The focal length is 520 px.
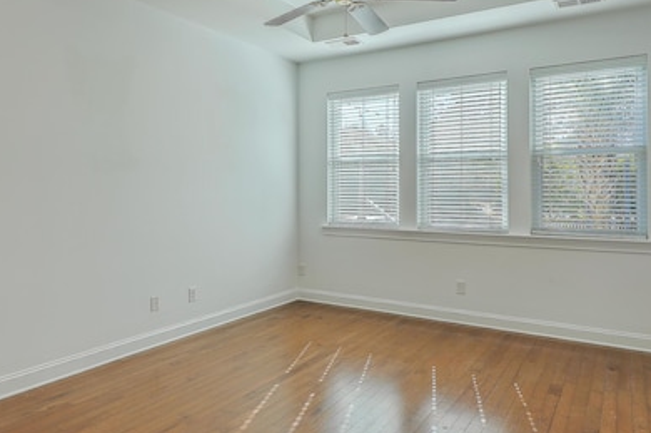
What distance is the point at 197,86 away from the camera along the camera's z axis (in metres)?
4.69

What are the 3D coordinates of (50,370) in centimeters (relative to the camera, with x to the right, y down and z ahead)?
(-189, 105, 353)

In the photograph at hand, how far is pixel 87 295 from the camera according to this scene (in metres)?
3.78

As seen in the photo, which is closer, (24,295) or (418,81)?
(24,295)

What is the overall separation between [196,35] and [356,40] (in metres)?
1.46

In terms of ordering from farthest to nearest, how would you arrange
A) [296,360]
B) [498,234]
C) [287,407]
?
[498,234], [296,360], [287,407]

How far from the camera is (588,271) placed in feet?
14.7

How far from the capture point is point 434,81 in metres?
5.17

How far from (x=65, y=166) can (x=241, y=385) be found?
1.96m

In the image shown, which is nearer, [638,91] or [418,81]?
[638,91]

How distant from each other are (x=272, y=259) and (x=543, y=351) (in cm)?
283

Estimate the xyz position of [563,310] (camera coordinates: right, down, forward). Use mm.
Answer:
(2069, 810, 4622)

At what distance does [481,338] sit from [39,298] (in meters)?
3.55

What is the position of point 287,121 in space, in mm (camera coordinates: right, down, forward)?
(-440, -1102, 5920)

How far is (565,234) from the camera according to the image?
459cm

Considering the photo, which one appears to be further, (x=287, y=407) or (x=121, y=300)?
(x=121, y=300)

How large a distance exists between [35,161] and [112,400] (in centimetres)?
165

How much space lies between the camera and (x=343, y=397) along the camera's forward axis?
3.34 metres

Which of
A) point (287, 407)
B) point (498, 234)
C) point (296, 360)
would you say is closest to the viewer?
point (287, 407)

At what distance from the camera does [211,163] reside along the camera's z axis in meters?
4.89

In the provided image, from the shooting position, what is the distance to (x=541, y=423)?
2983 mm

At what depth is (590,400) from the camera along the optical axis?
3.32m

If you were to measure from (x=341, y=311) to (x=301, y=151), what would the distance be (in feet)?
6.28
